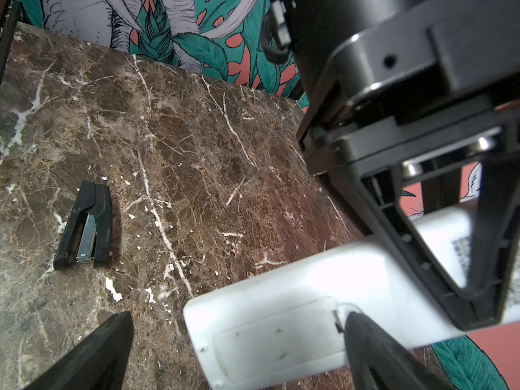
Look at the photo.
Hey, the gripper's getting a bit close to the battery cover at (273, 336) — which way should it scoot sideways to back off?
left

Quick check: is the remote control at (283, 269) more than 8 cm away from the fingertips on the gripper, as the crow flies? (yes/no)
no

vertically in the picture, does the battery cover at (273, 336) go down or up to reach the remote control at (283, 269)?
up

